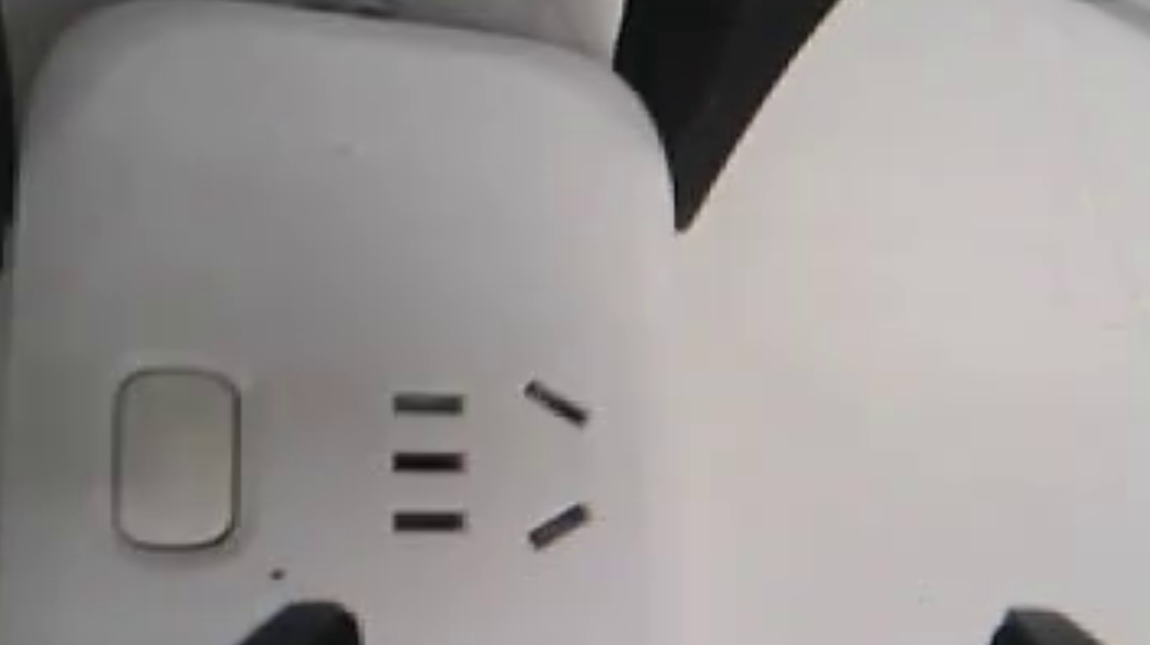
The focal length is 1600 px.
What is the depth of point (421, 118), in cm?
17.5
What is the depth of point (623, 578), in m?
0.17
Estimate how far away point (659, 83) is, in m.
0.19
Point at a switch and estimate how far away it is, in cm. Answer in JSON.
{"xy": [177, 415], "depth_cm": 15.9}
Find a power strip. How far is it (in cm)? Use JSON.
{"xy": [343, 301], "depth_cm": 16.7}
